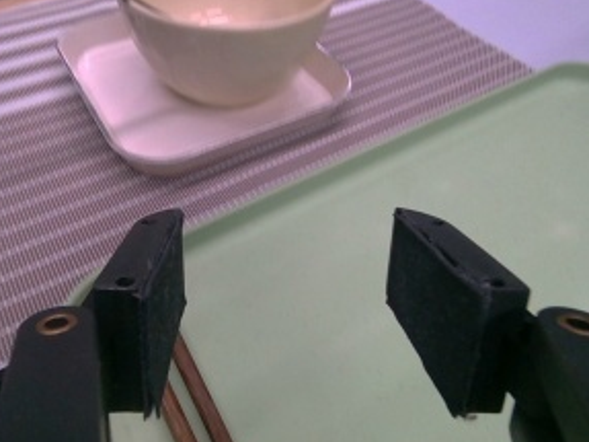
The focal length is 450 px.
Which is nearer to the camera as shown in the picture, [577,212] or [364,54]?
[577,212]

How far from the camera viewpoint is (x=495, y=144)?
273mm

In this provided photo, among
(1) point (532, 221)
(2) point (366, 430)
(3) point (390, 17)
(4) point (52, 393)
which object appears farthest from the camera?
(3) point (390, 17)

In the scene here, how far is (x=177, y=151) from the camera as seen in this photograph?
9.22 inches

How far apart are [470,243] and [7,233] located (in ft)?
0.638

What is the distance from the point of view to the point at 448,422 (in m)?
0.170

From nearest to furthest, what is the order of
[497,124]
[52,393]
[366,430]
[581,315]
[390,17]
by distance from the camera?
1. [52,393]
2. [581,315]
3. [366,430]
4. [497,124]
5. [390,17]

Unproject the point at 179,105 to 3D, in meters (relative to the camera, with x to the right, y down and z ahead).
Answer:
(-0.069, -0.069, 0.259)

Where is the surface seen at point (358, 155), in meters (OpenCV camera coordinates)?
(0.032, -0.034, 0.237)

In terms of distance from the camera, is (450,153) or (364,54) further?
(364,54)

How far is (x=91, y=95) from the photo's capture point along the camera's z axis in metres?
0.255

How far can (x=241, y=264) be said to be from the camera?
0.645 ft

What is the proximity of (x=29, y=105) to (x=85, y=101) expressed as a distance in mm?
36

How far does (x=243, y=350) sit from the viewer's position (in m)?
0.173

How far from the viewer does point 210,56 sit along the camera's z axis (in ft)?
0.687

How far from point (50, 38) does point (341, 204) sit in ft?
0.783

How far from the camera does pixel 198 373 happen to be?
0.164m

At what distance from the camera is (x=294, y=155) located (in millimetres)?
248

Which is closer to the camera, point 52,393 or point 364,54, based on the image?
point 52,393

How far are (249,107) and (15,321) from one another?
0.549ft

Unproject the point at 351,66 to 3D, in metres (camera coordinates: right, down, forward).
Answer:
(0.038, -0.106, 0.311)

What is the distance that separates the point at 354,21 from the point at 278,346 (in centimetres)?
27.4

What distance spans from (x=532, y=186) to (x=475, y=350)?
20.7 centimetres
